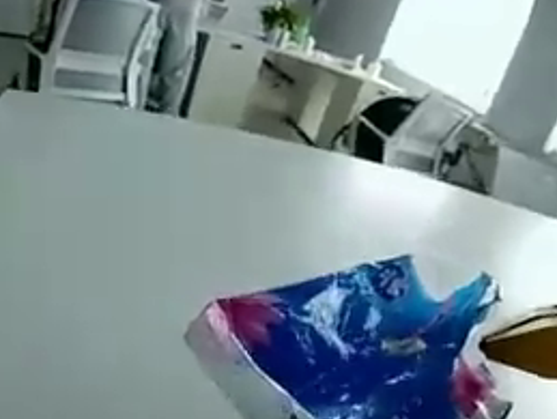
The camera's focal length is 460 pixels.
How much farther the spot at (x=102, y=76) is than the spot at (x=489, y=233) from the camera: 93.6 centimeters.
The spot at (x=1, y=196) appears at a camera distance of 47.6 centimeters.
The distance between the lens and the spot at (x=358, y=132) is 273.6 centimeters.
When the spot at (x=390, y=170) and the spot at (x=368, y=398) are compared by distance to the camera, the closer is the spot at (x=368, y=398).
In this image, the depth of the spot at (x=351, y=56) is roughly 494.7 centimeters.
